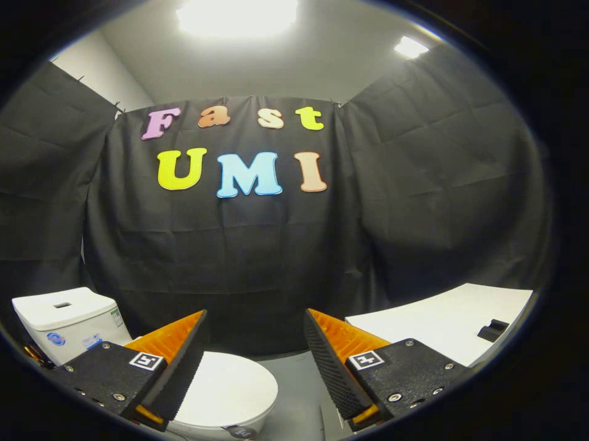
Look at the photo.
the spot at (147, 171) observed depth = 92.6 cm.
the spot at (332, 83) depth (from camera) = 174.3 cm.
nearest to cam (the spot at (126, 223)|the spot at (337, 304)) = The spot at (126, 223).
